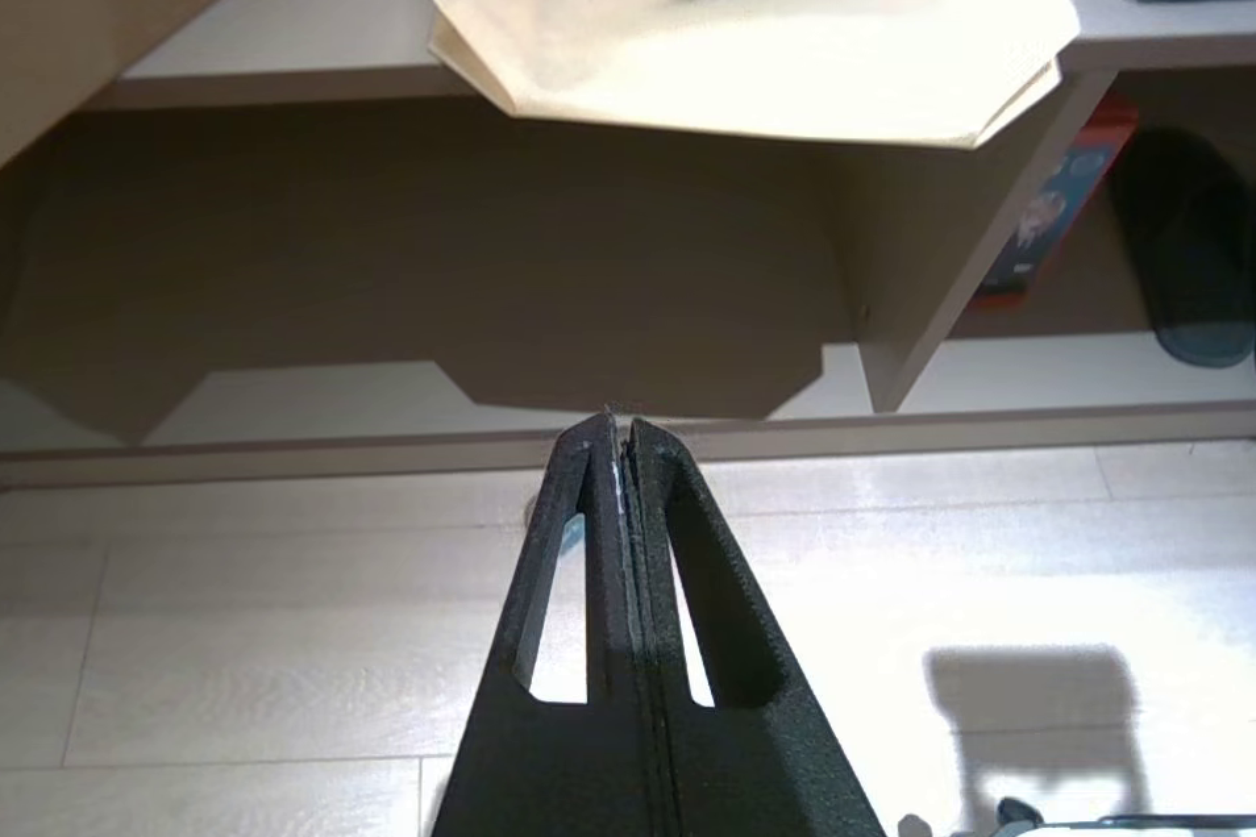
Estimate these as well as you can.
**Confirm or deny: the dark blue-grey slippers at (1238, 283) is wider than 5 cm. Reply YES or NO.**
YES.

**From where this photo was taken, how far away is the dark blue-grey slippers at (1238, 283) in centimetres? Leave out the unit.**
75.9

